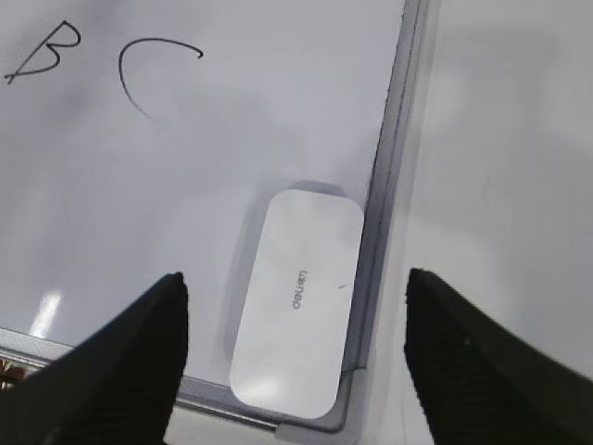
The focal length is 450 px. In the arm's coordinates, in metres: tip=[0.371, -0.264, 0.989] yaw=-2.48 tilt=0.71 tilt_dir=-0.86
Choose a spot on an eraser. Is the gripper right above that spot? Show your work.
Eraser: pixel (296, 311)
Going straight down, the gripper lands at: (302, 320)
Offset right in the image ~ -0.003 m
Offset up in the image ~ 0.005 m
Image right, in the arm's axes = (cos(yaw), sin(yaw)) = (cos(-2.48), sin(-2.48)) = (-0.789, -0.614)
Image up, in the arm's axes = (-sin(yaw), cos(yaw)) = (0.614, -0.789)
Move = offset right * image right + offset up * image up = -0.003 * (-0.789, -0.614) + 0.005 * (0.614, -0.789) = (0.005, -0.002) m
New position = tip + move = (0.371, -0.264) + (0.005, -0.002) = (0.376, -0.266) m
Length of the move = sqrt(0.005**2 + (-0.002)**2) = 0.005 m
Lined up (within 0.02 m)? 0.005 < 0.02, so yes
